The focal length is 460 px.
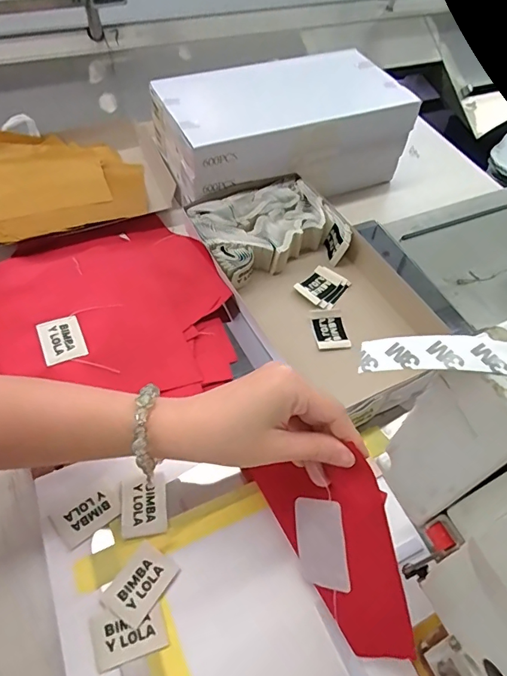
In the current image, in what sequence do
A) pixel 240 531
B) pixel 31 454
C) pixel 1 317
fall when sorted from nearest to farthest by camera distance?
pixel 31 454
pixel 240 531
pixel 1 317

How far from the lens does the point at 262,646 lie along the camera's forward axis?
1.072 feet

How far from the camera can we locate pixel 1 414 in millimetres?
280

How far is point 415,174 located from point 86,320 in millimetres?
547

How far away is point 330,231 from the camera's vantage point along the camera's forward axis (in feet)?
1.791

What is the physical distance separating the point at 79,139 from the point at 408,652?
0.723m

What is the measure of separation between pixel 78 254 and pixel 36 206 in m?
0.112

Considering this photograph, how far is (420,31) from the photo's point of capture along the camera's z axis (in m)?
1.220

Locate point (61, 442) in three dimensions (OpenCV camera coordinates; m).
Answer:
(-0.121, 0.066, 0.288)

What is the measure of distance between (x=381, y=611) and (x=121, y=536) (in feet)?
0.641

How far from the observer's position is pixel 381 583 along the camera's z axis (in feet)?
0.996

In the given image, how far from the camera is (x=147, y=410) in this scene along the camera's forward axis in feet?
0.955

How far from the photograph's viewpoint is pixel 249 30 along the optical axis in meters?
1.098

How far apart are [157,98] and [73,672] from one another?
0.580m

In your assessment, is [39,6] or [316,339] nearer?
[316,339]

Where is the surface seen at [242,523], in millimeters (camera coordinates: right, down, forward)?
(-9, 147, 365)

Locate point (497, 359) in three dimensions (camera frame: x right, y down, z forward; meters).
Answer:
(0.091, 0.008, 0.172)

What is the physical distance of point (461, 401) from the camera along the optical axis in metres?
0.187

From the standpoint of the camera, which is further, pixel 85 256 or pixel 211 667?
pixel 85 256

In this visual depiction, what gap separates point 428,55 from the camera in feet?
3.955

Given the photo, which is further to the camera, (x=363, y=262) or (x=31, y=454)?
(x=363, y=262)

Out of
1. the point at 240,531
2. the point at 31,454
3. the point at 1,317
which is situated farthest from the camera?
the point at 1,317

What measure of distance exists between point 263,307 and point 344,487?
0.239 metres
